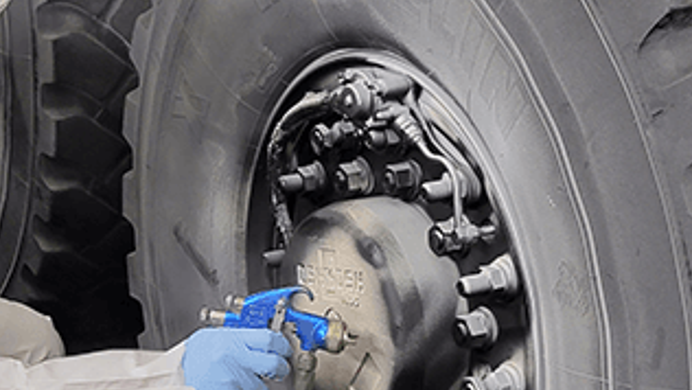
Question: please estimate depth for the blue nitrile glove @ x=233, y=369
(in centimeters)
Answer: The blue nitrile glove @ x=233, y=369 sits about 215.9 cm away.

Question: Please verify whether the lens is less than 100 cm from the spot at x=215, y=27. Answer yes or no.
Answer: No

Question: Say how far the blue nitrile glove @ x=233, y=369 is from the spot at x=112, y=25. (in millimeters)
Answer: 604 mm or so.

